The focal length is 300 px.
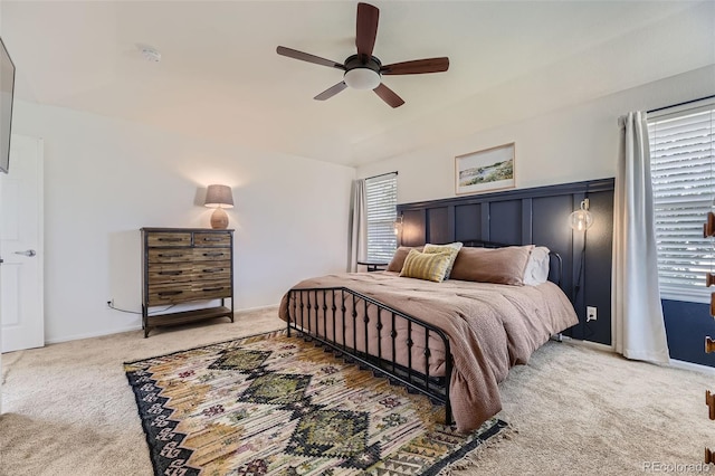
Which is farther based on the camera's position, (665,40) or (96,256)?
(96,256)

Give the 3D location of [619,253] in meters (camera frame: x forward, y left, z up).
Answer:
(2.75, -2.43, -0.14)

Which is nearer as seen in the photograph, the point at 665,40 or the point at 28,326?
the point at 665,40

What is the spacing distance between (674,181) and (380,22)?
2.84 meters

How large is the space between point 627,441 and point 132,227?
4865 millimetres

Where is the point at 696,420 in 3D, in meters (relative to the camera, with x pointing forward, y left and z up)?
(1.75, -2.00, -1.08)

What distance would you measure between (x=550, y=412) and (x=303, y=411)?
153 cm

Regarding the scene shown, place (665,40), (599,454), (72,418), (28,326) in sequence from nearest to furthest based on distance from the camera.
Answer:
(599,454), (72,418), (665,40), (28,326)

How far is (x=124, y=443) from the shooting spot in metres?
1.59

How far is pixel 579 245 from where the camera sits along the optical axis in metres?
3.07

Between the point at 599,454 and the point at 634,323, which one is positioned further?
the point at 634,323

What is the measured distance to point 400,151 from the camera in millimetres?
4820

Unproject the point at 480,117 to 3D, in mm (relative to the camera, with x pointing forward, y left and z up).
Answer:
(3652, -1524, 1483)

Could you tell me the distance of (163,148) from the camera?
388cm

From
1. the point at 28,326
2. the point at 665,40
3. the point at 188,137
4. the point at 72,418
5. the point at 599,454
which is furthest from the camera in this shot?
the point at 188,137

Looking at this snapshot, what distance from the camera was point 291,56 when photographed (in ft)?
7.32

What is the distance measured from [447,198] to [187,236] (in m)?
3.48

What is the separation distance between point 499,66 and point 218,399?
3745mm

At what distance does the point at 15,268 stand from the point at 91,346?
41.3 inches

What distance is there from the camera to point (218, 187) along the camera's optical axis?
4.00 metres

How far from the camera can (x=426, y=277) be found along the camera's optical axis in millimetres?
3176

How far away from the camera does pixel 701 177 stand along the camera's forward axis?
2.44 meters

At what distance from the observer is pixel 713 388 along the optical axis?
2104 millimetres
